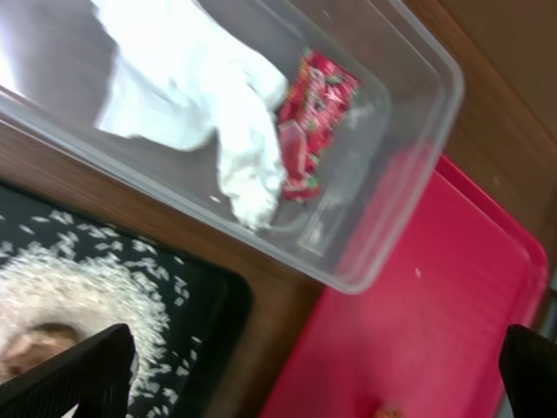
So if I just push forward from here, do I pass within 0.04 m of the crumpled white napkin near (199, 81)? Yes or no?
no
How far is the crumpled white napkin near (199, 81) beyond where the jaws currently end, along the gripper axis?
~0.202 m
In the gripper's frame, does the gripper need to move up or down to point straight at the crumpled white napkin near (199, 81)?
up
